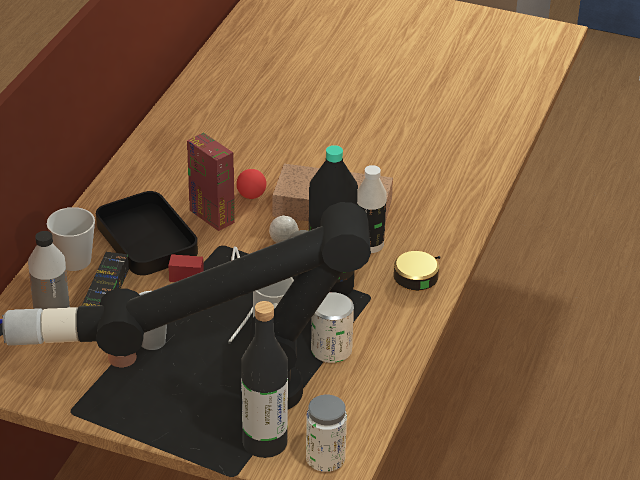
Query: Between the cup at (73, 235) and the ball at (282, 228), how far is it? [m] Format: JSON
Result: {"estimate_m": 0.40}
Query: How far is it from the block at (184, 267) over to the tray at (146, 231)? [m] Format: JSON
Result: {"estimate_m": 0.18}
Query: For the log: distance between the spot at (225, 198) and the spot at (205, 200)? [m] Format: JSON
Result: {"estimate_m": 0.05}
Query: Can you tell how far the block at (184, 267) is from the camera? [m] Format: JSON
Result: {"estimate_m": 3.15}
